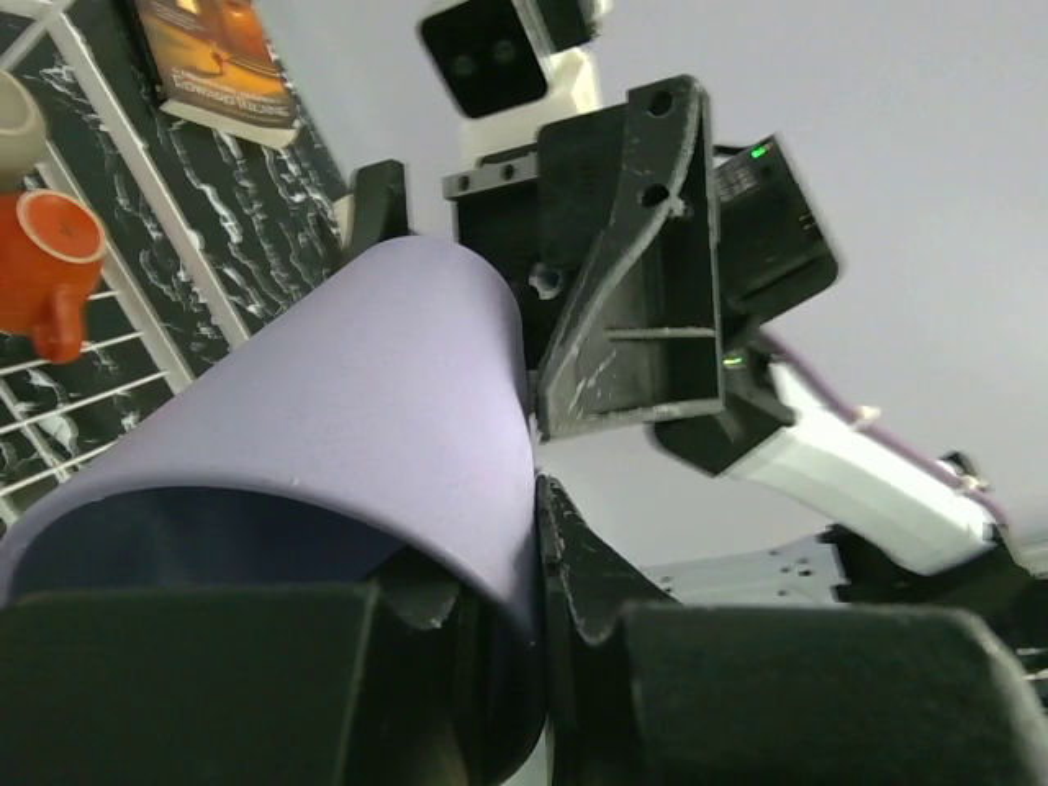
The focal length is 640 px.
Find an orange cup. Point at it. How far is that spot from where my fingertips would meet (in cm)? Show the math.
Where the fingertips would meet: at (518, 482), depth ≈ 14.9 cm
Orange cup: at (53, 238), depth ≈ 29.2 cm
Forward = object depth - fingertip depth = 29.2 - 14.9 = 14.3 cm
Right of the fingertips ≈ -21.7 cm
Down from the fingertips ≈ -9.4 cm
Distance = sqrt(forward^2 + right^2 + down^2) = sqrt(14.3^2 + (-21.7)^2 + (-9.4)^2) = 27.6 cm
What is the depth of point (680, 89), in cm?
18.7
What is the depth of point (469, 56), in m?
0.232
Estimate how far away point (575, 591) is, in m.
0.078
